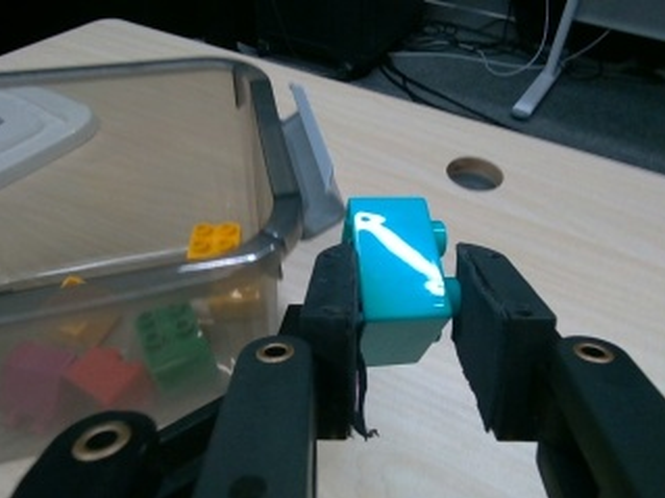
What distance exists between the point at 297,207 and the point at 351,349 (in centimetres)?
10.2

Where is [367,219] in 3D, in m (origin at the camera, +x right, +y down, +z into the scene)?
(0.008, -0.007, 0.105)

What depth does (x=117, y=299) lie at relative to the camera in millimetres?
144

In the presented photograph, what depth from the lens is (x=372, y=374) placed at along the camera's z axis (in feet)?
0.86

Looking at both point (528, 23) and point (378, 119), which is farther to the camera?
point (528, 23)

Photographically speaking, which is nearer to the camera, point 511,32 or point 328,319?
point 328,319

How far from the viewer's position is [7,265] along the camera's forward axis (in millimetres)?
313

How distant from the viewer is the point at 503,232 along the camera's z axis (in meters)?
0.34

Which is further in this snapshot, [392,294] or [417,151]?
[417,151]

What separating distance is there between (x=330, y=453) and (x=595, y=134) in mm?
1702

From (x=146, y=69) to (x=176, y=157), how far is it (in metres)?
0.05

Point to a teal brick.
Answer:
(399, 261)

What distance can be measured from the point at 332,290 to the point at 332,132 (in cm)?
37.5

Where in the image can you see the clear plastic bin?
(272, 223)

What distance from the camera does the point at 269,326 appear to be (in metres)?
0.21

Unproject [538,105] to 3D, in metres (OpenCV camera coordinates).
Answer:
(0.798, -0.556, 1.689)

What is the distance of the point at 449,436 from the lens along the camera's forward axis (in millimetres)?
237

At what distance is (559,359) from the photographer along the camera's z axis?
0.215 feet

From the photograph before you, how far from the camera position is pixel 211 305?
17.4cm
